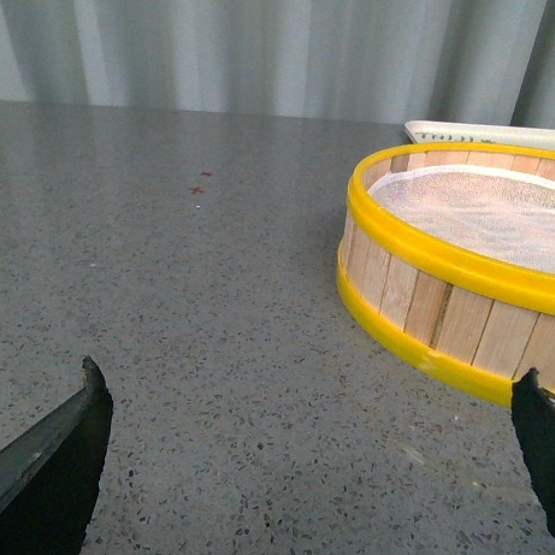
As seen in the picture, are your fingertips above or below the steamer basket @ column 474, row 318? below
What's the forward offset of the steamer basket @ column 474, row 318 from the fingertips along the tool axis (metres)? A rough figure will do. 0.10
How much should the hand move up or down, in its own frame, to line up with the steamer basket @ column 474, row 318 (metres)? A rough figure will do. down: 0.04
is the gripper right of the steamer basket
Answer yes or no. no
